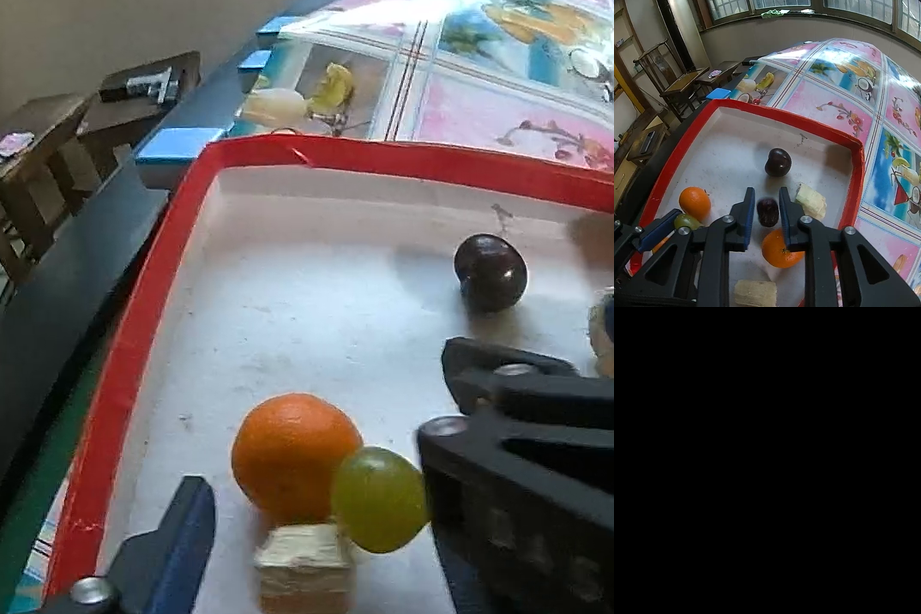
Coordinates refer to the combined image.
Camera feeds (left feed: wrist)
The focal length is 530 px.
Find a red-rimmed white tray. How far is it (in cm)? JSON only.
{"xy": [193, 252], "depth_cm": 19.4}
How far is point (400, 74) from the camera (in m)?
0.244
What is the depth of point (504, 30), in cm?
26.2
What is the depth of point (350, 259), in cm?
19.5
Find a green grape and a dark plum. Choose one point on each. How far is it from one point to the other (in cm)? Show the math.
Green grape: at (379, 498), depth ≈ 10.4 cm
Dark plum: at (490, 271), depth ≈ 16.7 cm
Difference in the image plane ≈ 7.1 cm
Depth difference = 16.7 − 10.4 = 6.3 cm
Distance = √(difference in the image plane² + depth difference²) = √(7.1² + 6.3²) = 9.5 cm
